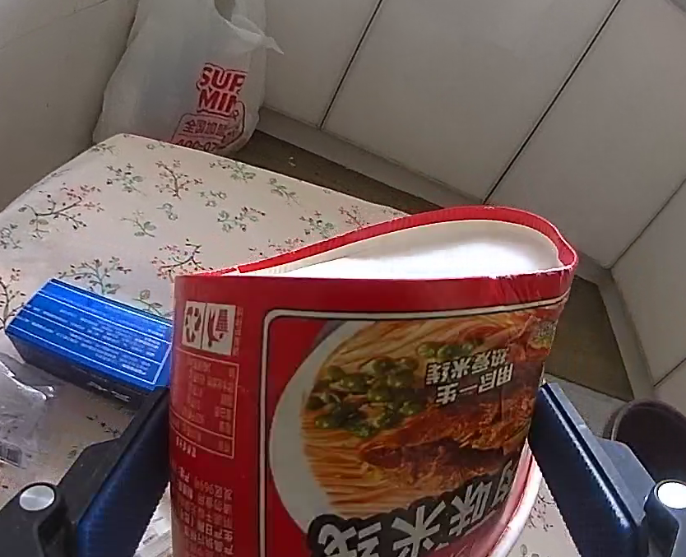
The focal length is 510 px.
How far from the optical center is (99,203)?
420 mm

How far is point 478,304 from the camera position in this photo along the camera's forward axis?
0.084m

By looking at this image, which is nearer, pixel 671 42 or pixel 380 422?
pixel 380 422

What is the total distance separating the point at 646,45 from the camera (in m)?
0.817

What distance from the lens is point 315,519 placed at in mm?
80

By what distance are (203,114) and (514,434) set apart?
2.741 ft

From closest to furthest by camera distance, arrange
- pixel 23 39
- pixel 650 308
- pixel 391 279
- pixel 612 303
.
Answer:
pixel 391 279
pixel 23 39
pixel 650 308
pixel 612 303

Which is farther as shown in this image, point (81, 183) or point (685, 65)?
point (685, 65)

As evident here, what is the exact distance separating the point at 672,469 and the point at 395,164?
819mm

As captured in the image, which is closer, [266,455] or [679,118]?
[266,455]

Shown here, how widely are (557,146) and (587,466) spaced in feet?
3.468

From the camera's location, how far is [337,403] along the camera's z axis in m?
0.079

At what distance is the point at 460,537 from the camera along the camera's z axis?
95 millimetres

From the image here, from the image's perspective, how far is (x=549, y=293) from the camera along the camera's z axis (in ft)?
0.313

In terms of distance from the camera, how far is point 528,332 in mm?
93

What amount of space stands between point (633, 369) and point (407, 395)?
1.150 metres

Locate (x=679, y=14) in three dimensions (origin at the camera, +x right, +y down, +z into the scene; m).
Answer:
(0.679, -0.531, 0.757)

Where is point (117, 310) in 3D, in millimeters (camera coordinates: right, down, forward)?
(-145, 21, 304)

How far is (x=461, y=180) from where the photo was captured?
43.07 inches

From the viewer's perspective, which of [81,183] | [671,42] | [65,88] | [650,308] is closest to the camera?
[81,183]

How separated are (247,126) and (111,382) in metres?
0.748

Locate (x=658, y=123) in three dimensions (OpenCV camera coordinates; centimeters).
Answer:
(69.1, -33.7, 92.0)

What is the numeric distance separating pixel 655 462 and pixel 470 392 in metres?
0.618
